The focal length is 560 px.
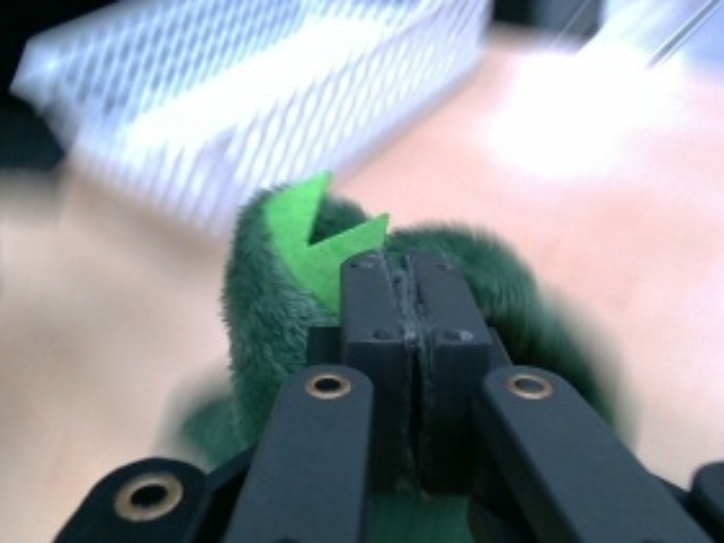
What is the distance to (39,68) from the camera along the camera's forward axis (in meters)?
0.39

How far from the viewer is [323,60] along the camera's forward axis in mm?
506

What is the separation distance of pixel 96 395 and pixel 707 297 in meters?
0.29

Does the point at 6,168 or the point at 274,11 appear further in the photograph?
the point at 274,11

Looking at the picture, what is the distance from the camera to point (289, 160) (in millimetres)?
327

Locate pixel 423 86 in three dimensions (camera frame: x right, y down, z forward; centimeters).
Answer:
(4.4, -13.4, 40.4)

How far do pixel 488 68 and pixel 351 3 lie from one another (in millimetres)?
150

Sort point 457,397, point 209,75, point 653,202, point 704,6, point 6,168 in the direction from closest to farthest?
point 457,397
point 6,168
point 653,202
point 209,75
point 704,6

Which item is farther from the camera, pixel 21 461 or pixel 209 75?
pixel 209 75

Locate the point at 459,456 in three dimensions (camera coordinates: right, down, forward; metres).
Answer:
(0.014, 0.026, 0.080)

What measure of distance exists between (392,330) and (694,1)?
8.118ft

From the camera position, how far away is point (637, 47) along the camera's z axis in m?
1.80

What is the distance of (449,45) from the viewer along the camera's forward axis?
1.345 ft

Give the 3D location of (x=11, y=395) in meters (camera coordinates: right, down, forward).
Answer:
(-0.171, 0.060, 0.268)

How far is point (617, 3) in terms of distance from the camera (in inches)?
81.77

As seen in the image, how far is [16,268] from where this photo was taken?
344mm

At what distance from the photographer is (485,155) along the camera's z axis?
373 mm

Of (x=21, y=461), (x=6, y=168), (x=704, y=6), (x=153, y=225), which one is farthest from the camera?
(x=704, y=6)

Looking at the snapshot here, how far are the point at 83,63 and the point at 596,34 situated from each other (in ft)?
5.97

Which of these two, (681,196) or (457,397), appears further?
(681,196)

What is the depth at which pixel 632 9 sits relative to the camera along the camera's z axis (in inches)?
79.68

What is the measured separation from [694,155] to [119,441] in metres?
0.36
